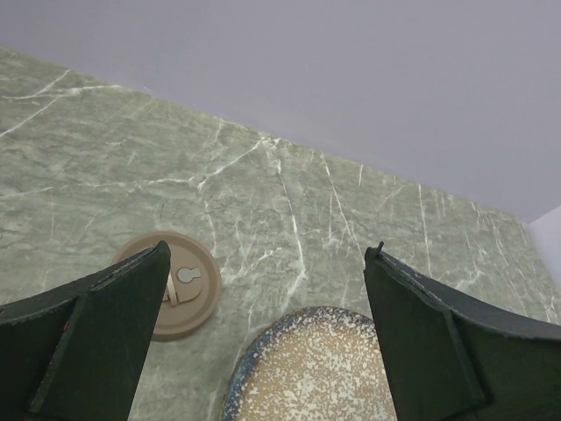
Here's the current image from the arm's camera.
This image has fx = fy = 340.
Prompt: Give the distance from the end effector fingertips to the speckled plate at 314,366. [centimetres] Reply in plain English.
Response: I estimate 28.0 cm.

Prompt: Suppose you drive the end effector forward by 4 cm. Would you still come up short of the round tan lid at 191,297?
Response: yes

Prompt: For alignment with the round tan lid at 191,297, what lateral step should the arm take, in centimetres? Reply in plain English.
Response: Roughly 8.6 cm to the left for the round tan lid at 191,297.

